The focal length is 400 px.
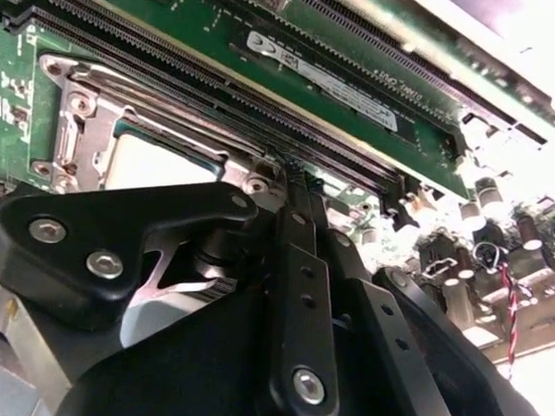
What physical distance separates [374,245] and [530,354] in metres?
0.08

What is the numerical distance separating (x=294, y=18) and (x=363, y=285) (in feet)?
0.25

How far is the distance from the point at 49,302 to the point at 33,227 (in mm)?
14

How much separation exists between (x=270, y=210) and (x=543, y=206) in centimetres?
10.8

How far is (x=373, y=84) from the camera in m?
0.12

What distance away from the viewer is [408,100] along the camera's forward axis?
0.13 metres

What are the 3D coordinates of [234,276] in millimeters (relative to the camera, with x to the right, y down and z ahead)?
(-12, 19, 110)

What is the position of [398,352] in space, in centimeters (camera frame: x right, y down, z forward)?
(2.4, 2.8, 7.8)

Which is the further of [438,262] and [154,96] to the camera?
[438,262]

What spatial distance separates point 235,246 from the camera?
0.354 feet

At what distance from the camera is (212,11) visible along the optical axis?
10.2cm

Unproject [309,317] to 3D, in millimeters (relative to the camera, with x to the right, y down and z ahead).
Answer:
(6, 21, 77)

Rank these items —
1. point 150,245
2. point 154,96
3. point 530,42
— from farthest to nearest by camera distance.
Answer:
point 154,96 → point 150,245 → point 530,42

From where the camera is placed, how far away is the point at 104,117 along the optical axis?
0.14 m

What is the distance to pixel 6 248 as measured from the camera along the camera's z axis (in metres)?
0.07

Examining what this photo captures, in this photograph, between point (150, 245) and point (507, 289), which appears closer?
point (150, 245)

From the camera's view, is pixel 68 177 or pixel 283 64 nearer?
pixel 283 64

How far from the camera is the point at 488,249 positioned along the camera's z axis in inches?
6.25

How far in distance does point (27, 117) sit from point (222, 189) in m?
0.10

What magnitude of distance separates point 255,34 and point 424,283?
0.15m

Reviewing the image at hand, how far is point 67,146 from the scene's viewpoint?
152mm

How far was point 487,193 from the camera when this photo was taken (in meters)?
0.15

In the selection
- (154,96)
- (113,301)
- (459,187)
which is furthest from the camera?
(154,96)
